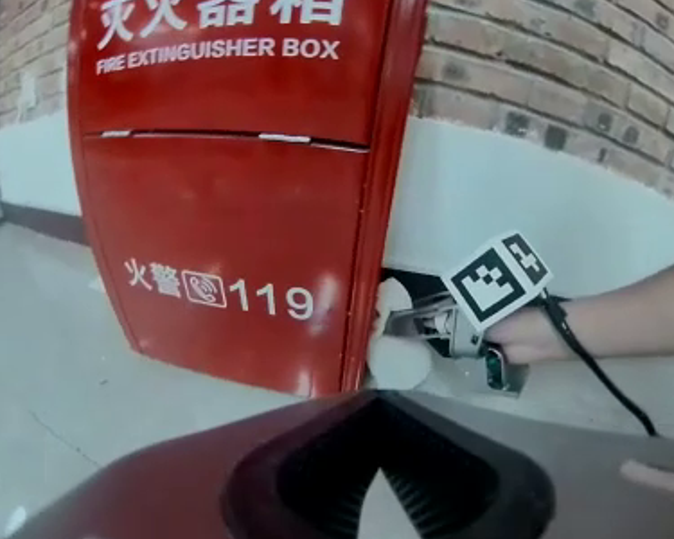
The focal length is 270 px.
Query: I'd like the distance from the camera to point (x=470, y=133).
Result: Around 14.6 inches.
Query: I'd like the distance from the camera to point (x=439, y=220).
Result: Around 17.6 inches.
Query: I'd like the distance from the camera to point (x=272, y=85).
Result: Around 6.3 inches.
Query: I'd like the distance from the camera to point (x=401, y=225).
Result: Around 18.4 inches.
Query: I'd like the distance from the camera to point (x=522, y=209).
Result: Around 15.9 inches.
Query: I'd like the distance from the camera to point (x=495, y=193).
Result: Around 15.9 inches.
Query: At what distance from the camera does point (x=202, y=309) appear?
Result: Around 10.9 inches.
